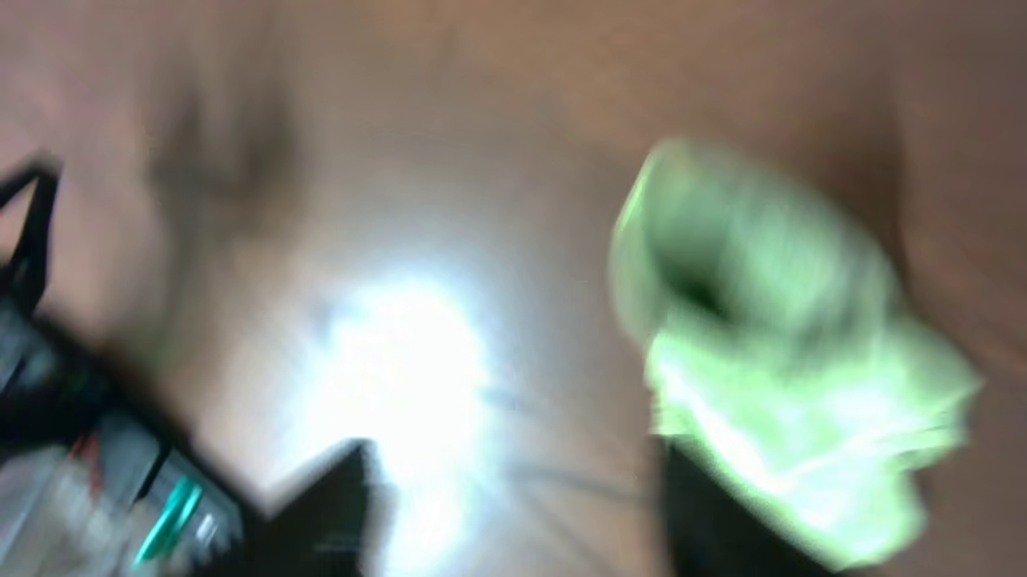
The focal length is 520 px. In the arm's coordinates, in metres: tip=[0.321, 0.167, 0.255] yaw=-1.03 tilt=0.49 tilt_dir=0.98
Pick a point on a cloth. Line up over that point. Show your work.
Cloth: at (814, 387)
Spot straight below the gripper: (597, 344)
Gap right in the image ≈ 0.128 m
Gap up in the image ≈ -0.021 m
Image right, in the arm's axes = (cos(yaw), sin(yaw)) = (cos(-1.03), sin(-1.03)) = (0.515, -0.857)
Image up, in the arm's axes = (-sin(yaw), cos(yaw)) = (0.857, 0.515)
Move = gap right · image right + gap up · image up = 0.128 · (0.515, -0.857) + (-0.021) · (0.857, 0.515) = (0.048, -0.121) m
Goal = tip + move = (0.321, 0.167) + (0.048, -0.121) = (0.369, 0.046) m
Length of the move = √(0.048² + (-0.121)²) = 0.130 m
Lined up before the move (within 0.02 m)? 0.130 ≥ 0.02, so no
